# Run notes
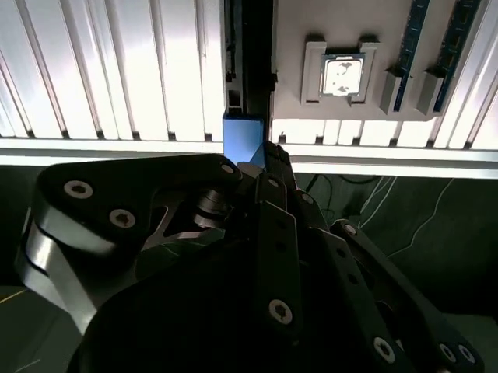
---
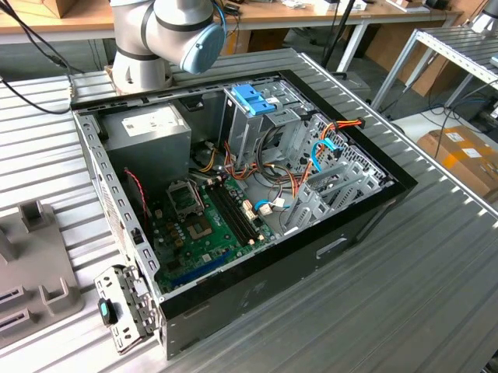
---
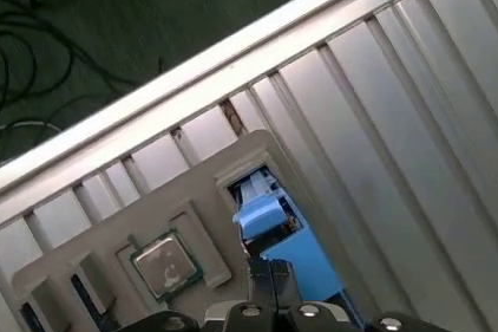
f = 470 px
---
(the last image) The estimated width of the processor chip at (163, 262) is 3.5 centimetres.
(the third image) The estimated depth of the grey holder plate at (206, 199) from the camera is 32.2 centimetres.
